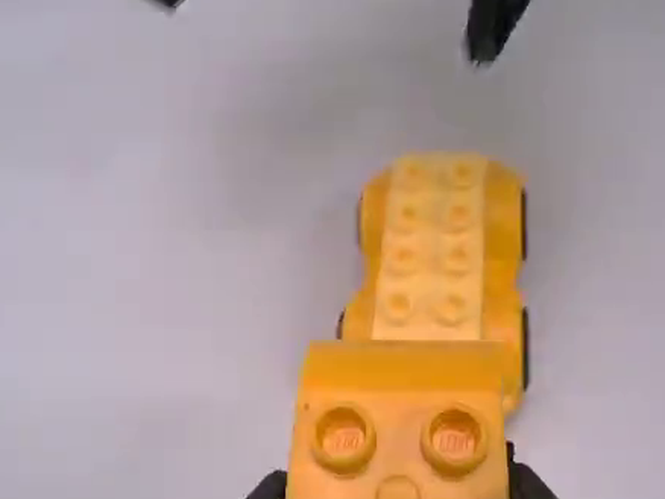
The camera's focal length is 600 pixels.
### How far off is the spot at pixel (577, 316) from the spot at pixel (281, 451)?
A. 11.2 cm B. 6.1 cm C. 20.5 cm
A

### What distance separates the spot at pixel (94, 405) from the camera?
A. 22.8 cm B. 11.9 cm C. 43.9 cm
A

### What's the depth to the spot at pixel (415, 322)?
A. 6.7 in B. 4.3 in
A

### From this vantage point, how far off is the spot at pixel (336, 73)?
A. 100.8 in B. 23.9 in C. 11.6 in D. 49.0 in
C

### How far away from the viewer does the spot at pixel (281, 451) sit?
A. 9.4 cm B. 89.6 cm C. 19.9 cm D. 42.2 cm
C

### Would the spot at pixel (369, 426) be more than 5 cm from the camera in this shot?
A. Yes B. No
A

